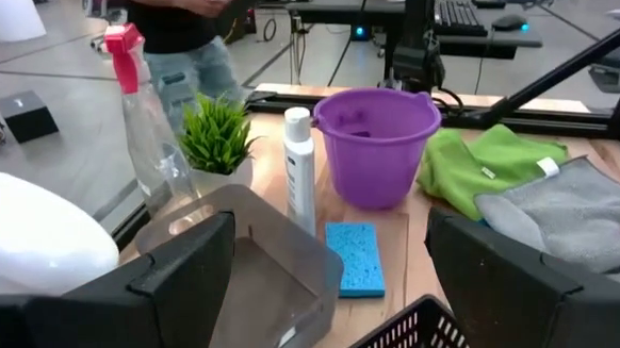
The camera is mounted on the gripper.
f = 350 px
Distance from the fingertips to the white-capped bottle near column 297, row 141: 256 millimeters.
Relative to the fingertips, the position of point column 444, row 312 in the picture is lower.
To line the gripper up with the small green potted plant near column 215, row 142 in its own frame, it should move 124 millimeters left and 73 millimeters down.
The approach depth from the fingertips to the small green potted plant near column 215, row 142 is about 333 millimeters.
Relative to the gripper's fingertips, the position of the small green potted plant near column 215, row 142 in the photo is higher.
